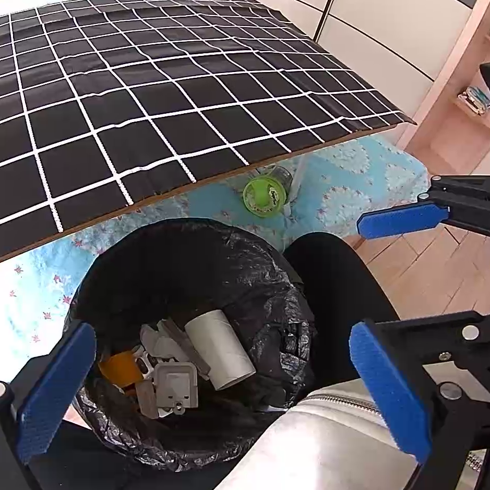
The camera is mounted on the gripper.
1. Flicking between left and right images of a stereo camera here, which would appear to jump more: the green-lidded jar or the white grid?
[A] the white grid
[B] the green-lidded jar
A
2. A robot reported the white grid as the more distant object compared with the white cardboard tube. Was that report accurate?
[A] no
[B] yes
A
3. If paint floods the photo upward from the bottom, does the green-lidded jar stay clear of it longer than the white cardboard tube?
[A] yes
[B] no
A
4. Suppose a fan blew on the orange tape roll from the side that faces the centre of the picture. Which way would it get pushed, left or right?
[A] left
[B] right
A
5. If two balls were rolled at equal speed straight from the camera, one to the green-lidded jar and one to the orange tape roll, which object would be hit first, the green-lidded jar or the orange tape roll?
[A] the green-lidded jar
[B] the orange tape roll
B
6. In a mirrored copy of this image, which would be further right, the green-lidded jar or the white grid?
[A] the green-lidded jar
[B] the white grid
B
